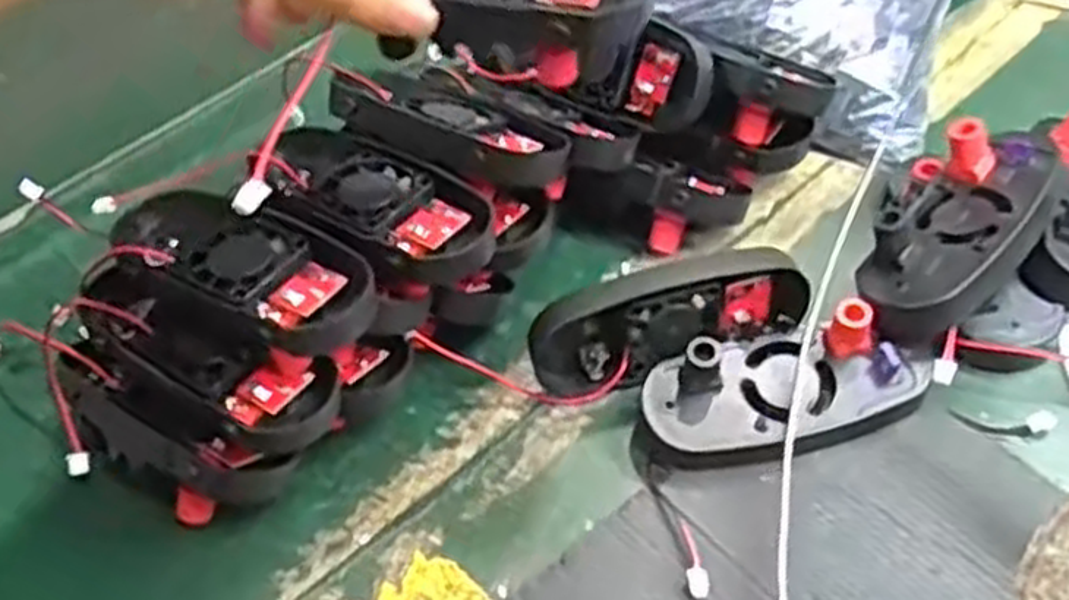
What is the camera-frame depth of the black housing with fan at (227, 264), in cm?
40.4
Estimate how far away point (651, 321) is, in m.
0.417
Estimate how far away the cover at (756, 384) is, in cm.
41.8
